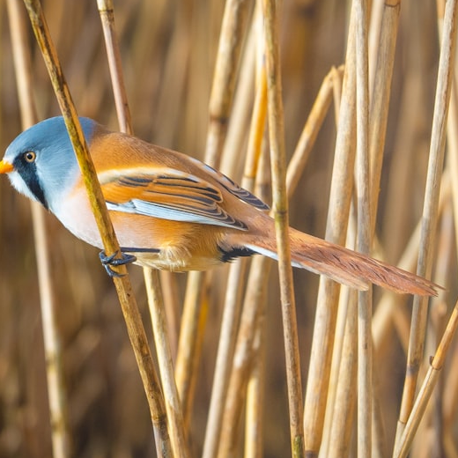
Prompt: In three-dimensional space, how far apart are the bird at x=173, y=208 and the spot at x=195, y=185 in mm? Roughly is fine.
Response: 12 millimetres

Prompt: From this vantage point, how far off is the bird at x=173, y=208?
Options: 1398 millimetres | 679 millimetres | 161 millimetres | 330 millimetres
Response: 330 millimetres

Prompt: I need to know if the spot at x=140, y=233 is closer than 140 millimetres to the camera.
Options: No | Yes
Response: No

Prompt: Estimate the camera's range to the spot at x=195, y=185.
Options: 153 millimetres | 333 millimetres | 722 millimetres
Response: 333 millimetres

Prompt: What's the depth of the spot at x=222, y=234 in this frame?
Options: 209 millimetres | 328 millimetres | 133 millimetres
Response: 328 millimetres

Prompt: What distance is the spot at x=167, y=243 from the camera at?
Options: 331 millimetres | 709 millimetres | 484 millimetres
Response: 331 millimetres

